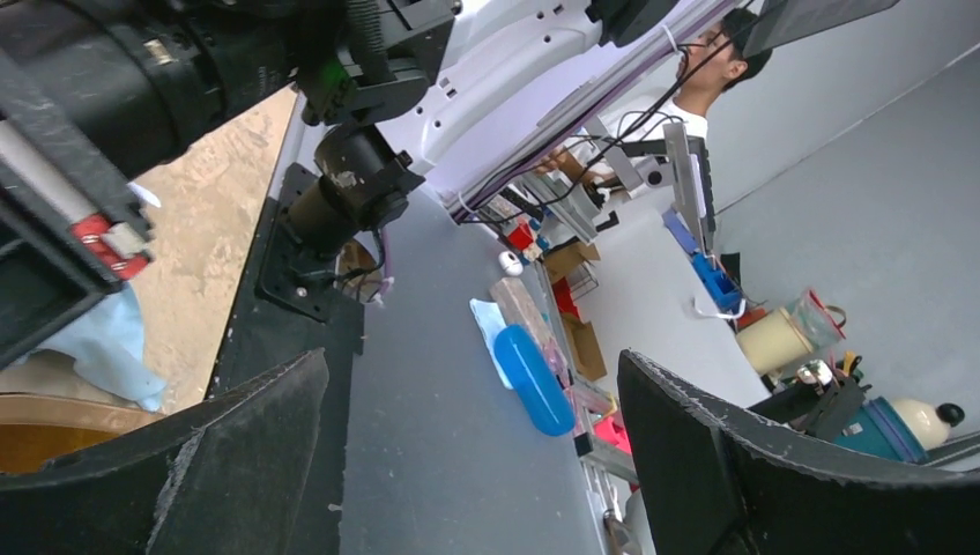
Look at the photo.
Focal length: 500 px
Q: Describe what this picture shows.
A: A tilted view between two dark gripper fingers shows a grey table with a blue object and a cloth on it, robot arm parts to the left, and a person in a white shirt in the background of a workspace.
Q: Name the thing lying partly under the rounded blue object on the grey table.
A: A light blue cloth lies partly under it.
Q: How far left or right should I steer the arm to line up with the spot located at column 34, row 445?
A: 22.9 cm to the left
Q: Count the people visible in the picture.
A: One person
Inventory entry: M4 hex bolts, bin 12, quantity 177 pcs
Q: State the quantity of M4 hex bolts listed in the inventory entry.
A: The entry lists 177 pcs of M4 hex bolts.
